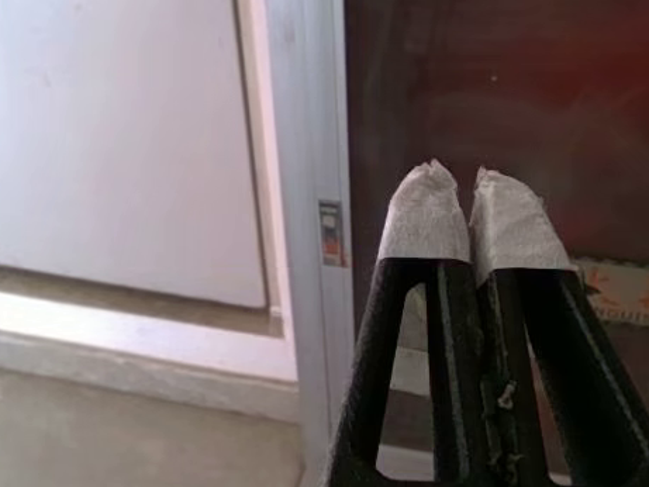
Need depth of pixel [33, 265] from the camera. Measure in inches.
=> 57.0 in
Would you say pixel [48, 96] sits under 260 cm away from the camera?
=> Yes
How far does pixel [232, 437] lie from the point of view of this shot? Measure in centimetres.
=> 143.7 cm
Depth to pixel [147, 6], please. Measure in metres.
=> 1.083 m
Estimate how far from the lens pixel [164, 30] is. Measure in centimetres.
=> 110.0 cm
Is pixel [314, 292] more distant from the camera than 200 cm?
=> No
